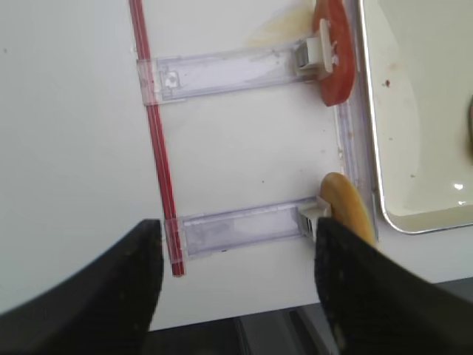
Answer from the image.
How much farther forward along the tool axis is the red strip @ (x=154, y=141) than the fingertips?
(1) 0.021 metres
(2) 0.094 metres
(3) 0.044 metres
(4) 0.201 metres
Answer:
4
How far laterally do the gripper fingers have to travel to be aligned with the red strip @ (x=154, y=141)?
(1) left 0.072 metres
(2) right 0.072 metres
Answer:
1
